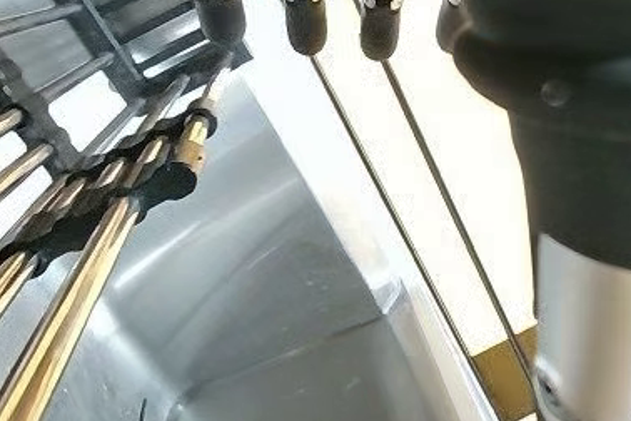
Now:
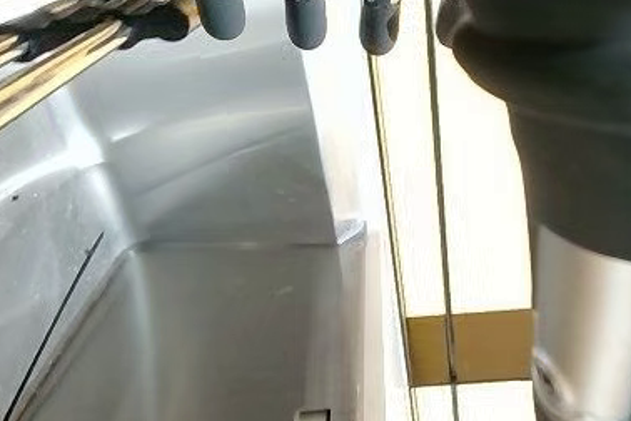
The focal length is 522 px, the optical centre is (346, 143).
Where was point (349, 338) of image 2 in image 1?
[436, 409]
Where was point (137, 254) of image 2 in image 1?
[186, 406]
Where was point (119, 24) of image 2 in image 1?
[126, 200]
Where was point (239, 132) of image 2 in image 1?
[247, 242]
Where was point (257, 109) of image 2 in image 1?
[256, 212]
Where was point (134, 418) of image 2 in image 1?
out of view
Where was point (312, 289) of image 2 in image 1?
[378, 372]
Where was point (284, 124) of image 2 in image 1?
[287, 217]
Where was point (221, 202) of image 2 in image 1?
[253, 319]
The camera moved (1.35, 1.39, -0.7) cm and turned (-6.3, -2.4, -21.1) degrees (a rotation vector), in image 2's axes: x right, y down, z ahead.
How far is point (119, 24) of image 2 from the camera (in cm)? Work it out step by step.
In image 1: (126, 200)
Lens distortion: small
Without the rotation = (126, 200) rotated by (6.3, 2.4, 21.1) degrees = (155, 65)
Shift in y = 65 - 24 = 41 px
Pixels from centre = 65 - 143 = -78 px
Depth = (focal length * move down - pixels from centre * move ahead) / shift = (522 * 1.39 - (-78) * (-0.7)) / 41 = (725.58 - 54.6) / 41 = 670.98 / 41 = 16.4 cm
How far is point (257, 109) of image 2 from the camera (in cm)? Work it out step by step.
In image 1: (256, 212)
Lens distortion: small
Without the rotation = (256, 212) rotated by (6.3, 2.4, 21.1) degrees = (270, 123)
Shift in y = 123 - 109 = 14 px
Pixels from centre = 123 - 143 = -20 px
Depth = (focal length * move down - pixels from centre * move ahead) / shift = (522 * 1.39 - (-20) * (-0.7)) / 14 = (725.58 - 14) / 14 = 711.58 / 14 = 50.8 cm
